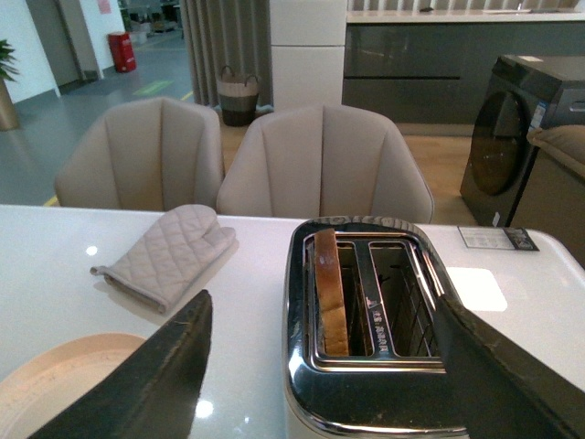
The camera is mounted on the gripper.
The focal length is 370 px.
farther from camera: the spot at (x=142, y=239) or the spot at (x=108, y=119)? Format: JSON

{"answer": "spot at (x=108, y=119)"}

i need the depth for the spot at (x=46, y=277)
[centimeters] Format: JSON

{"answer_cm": 62.7}

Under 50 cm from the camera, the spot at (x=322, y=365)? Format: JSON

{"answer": true}

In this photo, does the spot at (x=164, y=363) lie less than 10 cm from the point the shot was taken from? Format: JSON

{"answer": true}

